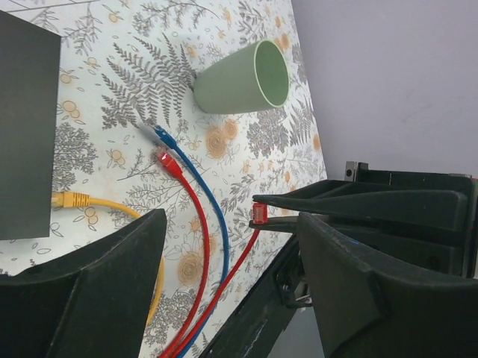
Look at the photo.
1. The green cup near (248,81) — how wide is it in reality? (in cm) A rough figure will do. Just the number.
7
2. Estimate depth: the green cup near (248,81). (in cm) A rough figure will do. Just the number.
31
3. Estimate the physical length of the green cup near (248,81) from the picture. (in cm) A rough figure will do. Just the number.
12
